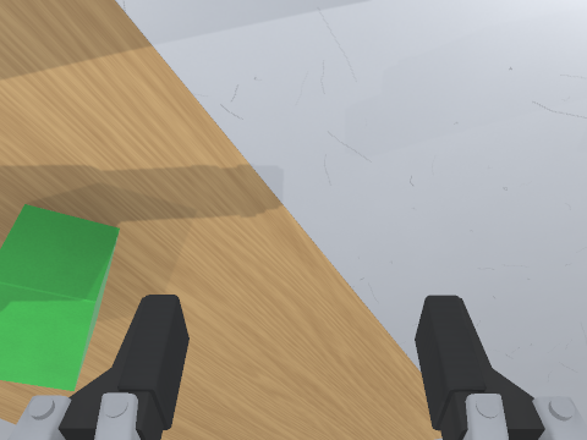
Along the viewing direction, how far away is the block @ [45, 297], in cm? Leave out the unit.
16.2

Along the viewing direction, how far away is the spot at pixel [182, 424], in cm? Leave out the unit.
31.9

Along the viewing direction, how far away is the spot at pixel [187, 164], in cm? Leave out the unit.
16.8

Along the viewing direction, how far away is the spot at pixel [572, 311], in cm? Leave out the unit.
23.4

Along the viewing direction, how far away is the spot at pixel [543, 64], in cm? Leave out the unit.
14.3

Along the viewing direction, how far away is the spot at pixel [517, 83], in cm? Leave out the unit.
14.7

